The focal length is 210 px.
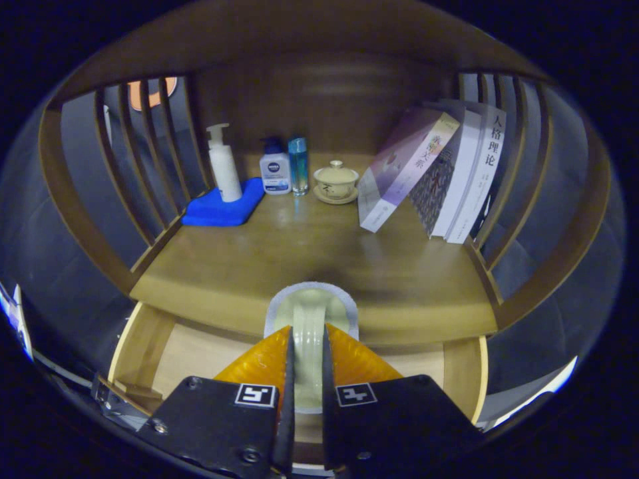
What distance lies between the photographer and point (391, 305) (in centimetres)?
23.4

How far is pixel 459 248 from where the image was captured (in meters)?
0.310

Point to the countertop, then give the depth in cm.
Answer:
(302,259), 29.7 cm

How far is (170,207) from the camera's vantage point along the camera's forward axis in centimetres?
33.3

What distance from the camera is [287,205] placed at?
1.350 feet

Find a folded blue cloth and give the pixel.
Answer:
(223,207)

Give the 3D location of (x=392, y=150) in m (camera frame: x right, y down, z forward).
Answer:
(0.126, -0.173, 0.321)

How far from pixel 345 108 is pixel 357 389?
0.441 meters

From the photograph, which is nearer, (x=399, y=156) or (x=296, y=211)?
(x=399, y=156)

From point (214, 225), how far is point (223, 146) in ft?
0.568

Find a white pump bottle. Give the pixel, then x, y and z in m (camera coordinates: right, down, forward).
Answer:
[223,163], at (-0.179, -0.166, 0.355)

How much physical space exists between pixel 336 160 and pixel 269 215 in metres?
0.189

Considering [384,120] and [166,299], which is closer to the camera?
[166,299]

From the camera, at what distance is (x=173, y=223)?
0.340m

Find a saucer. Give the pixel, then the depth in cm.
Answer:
(329, 201), 40.1 cm

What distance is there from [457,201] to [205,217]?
0.435 metres

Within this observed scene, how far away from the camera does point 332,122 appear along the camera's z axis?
0.353 m

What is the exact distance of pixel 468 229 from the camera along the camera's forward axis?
0.298 meters

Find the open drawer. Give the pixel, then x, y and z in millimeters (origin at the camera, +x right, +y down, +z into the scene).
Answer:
(189, 349), at (-227, 224, 276)

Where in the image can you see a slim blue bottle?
(298, 165)

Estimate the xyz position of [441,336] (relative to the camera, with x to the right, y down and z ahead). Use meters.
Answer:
(0.143, 0.127, 0.193)

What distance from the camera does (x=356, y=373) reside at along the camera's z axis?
0.261 ft

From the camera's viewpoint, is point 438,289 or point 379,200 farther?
point 379,200
